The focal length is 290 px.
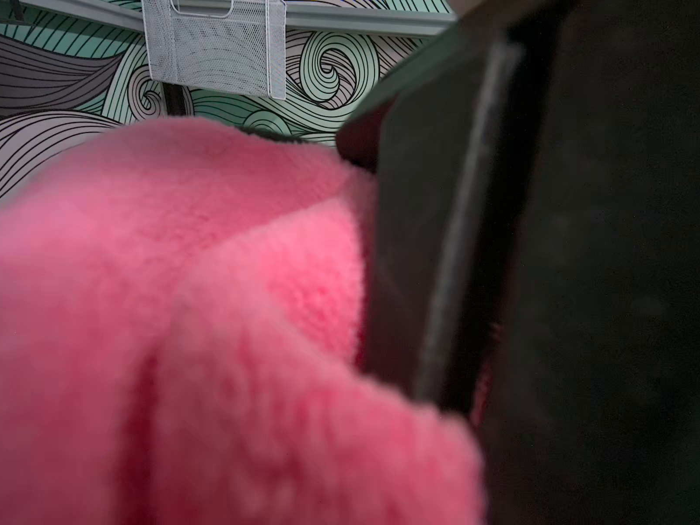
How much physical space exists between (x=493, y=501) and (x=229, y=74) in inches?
27.00

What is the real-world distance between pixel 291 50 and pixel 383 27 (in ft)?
0.64

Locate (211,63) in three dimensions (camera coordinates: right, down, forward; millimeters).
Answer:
(-265, -355, 563)

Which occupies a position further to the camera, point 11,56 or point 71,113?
point 71,113

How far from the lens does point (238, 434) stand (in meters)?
0.04

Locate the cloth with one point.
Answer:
(182, 318)

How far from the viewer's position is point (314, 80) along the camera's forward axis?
0.61 meters

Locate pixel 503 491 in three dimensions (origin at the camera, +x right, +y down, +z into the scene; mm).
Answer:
(16, 22, 30)

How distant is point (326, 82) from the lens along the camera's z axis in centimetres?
60.8

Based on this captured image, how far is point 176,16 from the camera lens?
547mm

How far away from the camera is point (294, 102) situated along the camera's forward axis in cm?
64.2

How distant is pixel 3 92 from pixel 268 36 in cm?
41.1

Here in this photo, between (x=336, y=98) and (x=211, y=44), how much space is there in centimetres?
24.6

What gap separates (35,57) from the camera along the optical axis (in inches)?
18.53

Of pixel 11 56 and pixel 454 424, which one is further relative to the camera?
pixel 11 56

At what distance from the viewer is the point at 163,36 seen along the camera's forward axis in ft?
1.86

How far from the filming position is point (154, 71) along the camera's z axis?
0.59m

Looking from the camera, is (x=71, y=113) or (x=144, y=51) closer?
(x=71, y=113)
